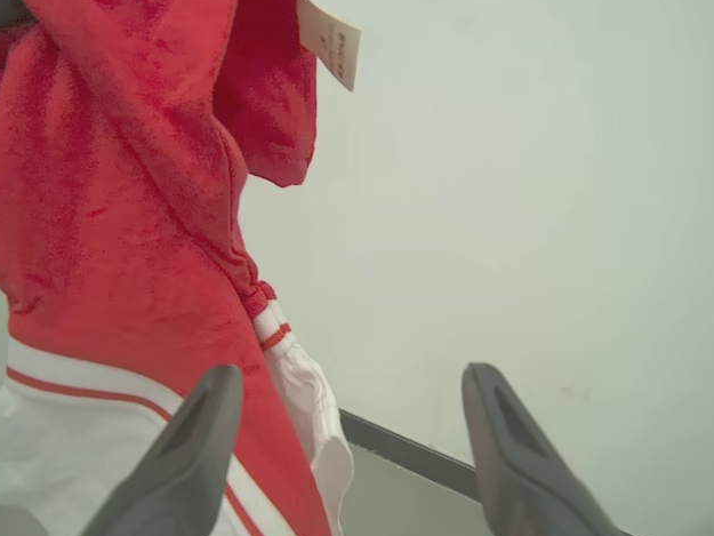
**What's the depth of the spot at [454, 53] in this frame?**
Around 581 mm

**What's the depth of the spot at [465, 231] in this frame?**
Around 622 mm

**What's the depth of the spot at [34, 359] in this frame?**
Around 176 mm

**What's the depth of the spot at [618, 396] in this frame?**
Around 567 mm

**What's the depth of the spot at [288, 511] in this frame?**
Around 203 mm

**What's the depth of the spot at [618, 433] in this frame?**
Around 576 mm

